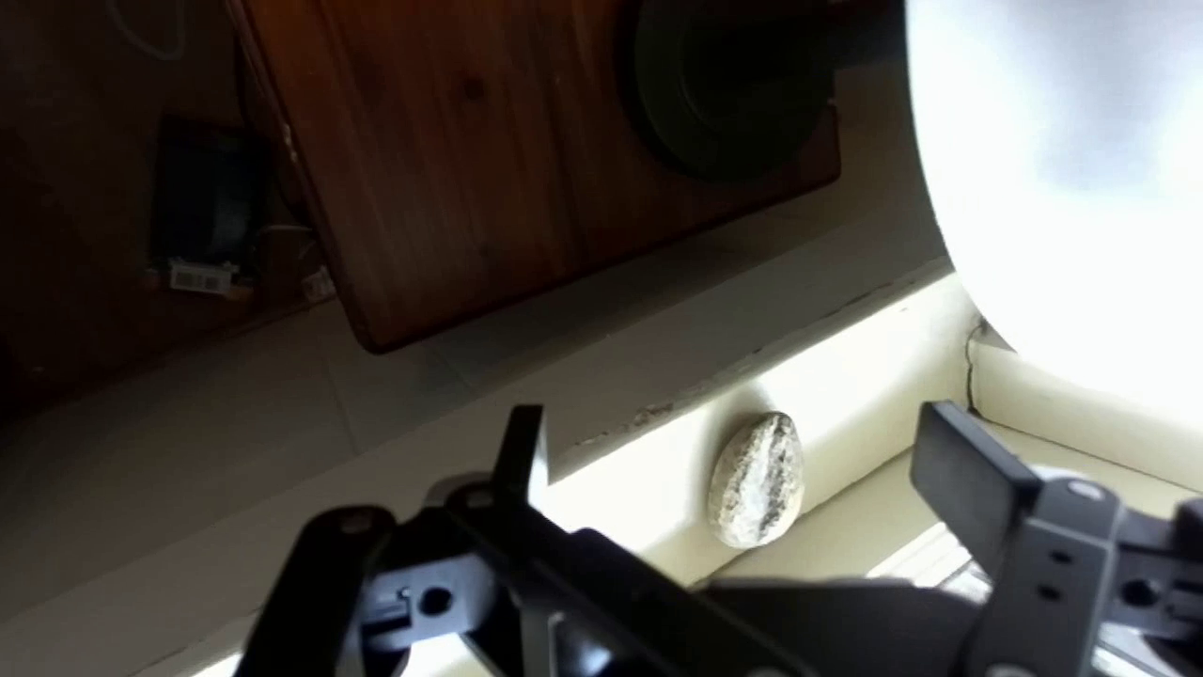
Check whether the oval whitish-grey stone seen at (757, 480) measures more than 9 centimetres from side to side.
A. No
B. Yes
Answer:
A. No
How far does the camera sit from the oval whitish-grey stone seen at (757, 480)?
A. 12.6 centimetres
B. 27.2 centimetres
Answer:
B. 27.2 centimetres
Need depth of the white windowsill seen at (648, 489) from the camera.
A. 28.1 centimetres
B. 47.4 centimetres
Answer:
A. 28.1 centimetres
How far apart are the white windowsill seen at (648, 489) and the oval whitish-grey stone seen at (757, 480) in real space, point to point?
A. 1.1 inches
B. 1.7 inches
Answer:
B. 1.7 inches
